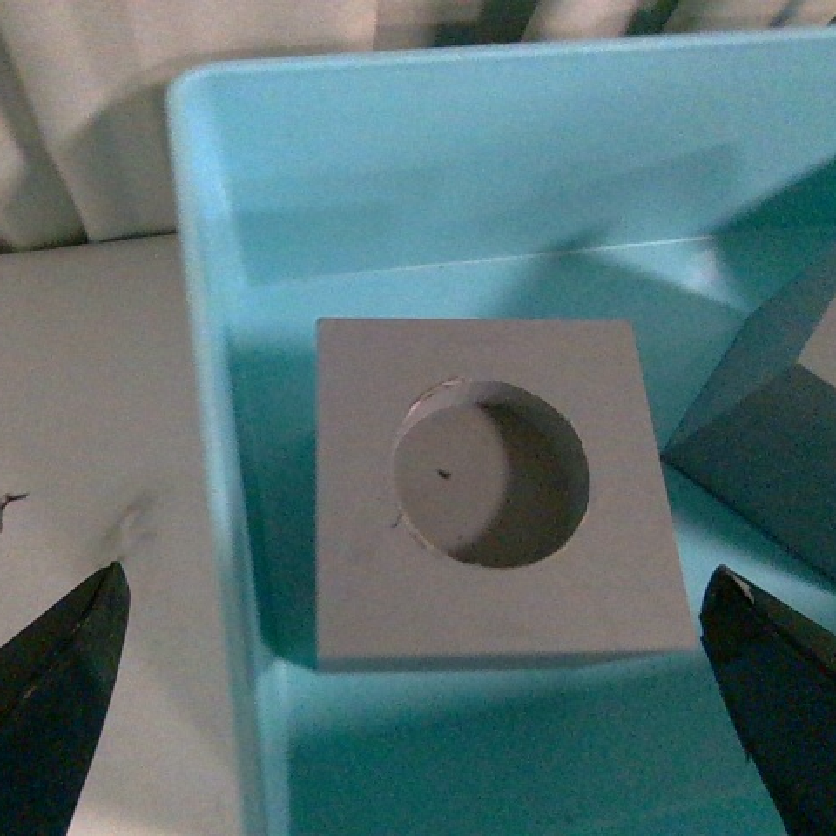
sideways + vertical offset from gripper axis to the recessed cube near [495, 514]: right: 3.2 cm, down: 4.0 cm
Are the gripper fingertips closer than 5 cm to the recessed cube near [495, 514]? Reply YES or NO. NO
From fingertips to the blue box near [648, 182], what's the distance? about 24.5 cm
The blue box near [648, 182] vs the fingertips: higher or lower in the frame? higher
